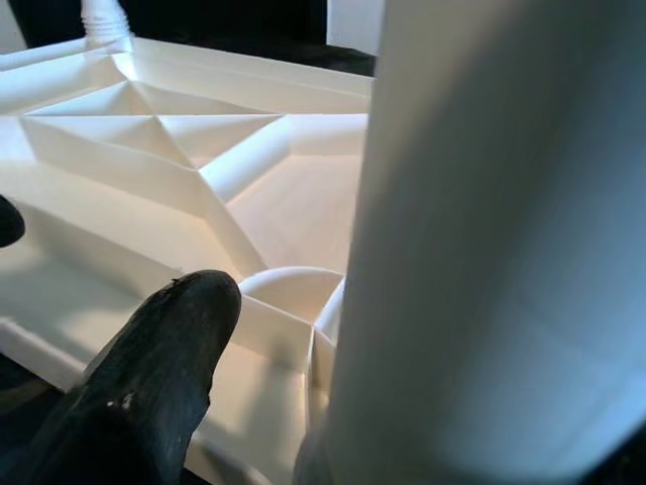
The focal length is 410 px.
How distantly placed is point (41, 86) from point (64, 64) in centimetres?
4.6

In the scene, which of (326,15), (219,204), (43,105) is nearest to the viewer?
(219,204)

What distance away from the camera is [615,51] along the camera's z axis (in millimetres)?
44

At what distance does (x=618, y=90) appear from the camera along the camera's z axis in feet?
0.145

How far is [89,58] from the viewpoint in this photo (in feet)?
1.237

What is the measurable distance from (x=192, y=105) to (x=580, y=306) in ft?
0.960

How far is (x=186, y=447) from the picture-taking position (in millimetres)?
71

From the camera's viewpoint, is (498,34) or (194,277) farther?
(194,277)

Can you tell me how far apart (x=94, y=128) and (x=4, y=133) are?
5.0 centimetres

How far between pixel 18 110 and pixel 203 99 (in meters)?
0.129

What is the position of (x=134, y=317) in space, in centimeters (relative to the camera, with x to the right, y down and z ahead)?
(-3.3, 1.4, 7.2)

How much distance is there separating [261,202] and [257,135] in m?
0.056

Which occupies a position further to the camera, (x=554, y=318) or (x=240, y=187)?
(x=240, y=187)

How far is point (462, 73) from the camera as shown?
52mm

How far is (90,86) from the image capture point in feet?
1.154

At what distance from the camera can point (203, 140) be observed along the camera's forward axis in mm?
253

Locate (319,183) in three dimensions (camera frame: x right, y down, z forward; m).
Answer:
(-0.002, -0.031, 0.228)

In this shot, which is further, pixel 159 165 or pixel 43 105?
pixel 43 105

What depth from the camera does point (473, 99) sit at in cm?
5.1

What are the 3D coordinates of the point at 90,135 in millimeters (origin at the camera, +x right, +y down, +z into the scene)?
(-139, -61, 241)

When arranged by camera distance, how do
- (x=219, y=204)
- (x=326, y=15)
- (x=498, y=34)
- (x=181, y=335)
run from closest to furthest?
1. (x=498, y=34)
2. (x=181, y=335)
3. (x=219, y=204)
4. (x=326, y=15)

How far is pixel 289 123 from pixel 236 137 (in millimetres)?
35

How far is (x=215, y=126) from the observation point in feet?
0.844
